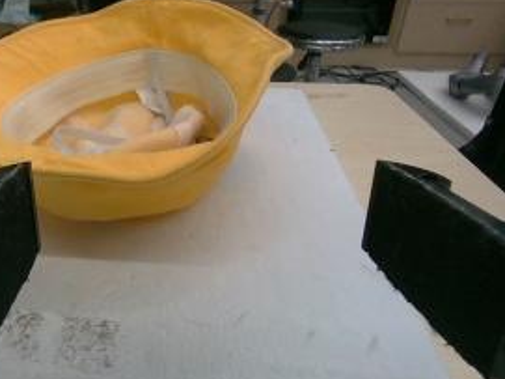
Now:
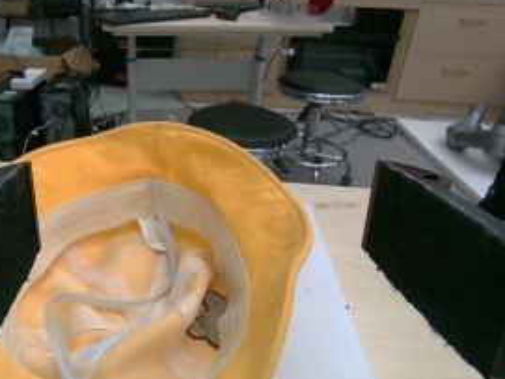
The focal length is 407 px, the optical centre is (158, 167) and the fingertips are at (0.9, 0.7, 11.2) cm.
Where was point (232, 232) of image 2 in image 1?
[221, 74]
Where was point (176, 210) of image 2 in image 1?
[171, 76]
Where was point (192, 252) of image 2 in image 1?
[187, 106]
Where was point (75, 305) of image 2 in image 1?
[80, 140]
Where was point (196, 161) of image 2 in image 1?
[188, 25]
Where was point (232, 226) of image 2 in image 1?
[221, 70]
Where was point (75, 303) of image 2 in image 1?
[80, 139]
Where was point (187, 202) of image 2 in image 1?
[180, 66]
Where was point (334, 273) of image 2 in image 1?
[321, 130]
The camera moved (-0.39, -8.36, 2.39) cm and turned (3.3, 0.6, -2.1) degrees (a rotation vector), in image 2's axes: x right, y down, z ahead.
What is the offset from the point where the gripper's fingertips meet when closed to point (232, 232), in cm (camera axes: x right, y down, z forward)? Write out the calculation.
Same point in image 1: (221, 74)
Lens distortion: small
Without the rotation = (221, 74) rotated by (-3.3, -0.6, 2.1) degrees = (219, 101)
Shift in y = 101 - 232 = -131 px
Pixels from centre = 101 - 167 = -66 px
Depth = (focal length × move down - pixels from centre × move ahead) / shift = (407 × (-8.36) - (-66) × 2.39) / (-131) = (-3402.52 - (-157.74)) / (-131) = -3244.78 / (-131) = 24.8 cm
Right of the camera = (x - centre x) × depth / focal length = (232 - 158) × 24.8 / 407 = 4.5 cm
Down from the camera = (y - centre y) × depth / focal length = (232 - 167) × 24.8 / 407 = 4.0 cm
From the fingertips = (right, down, depth) - fingertips = (4.5, 4.0, 24.8) - (0.9, 0.7, 11.2) = (3.6, 3.3, 13.6) cm
Between the fingers? no
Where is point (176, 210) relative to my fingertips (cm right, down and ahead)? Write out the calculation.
Same point in image 1: (171, 76)
Lens distortion: small
Without the rotation = (171, 76) rotated by (-3.3, -0.6, 2.1) degrees = (169, 101)
Shift in y = 101 - 210 = -109 px
Pixels from centre = 101 - 167 = -66 px
Depth = (focal length × move down - pixels from centre × move ahead) / shift = (407 × (-8.36) - (-66) × 2.39) / (-109) = (-3402.52 - (-157.74)) / (-109) = -3244.78 / (-109) = 29.8 cm
Right of the camera = (x - centre x) × depth / focal length = (176 - 158) × 29.8 / 407 = 1.3 cm
Down from the camera = (y - centre y) × depth / focal length = (210 - 167) × 29.8 / 407 = 3.1 cm
From the fingertips = (right, down, depth) - fingertips = (1.3, 3.1, 29.8) - (0.9, 0.7, 11.2) = (0.4, 2.4, 18.6) cm
Between the fingers? no
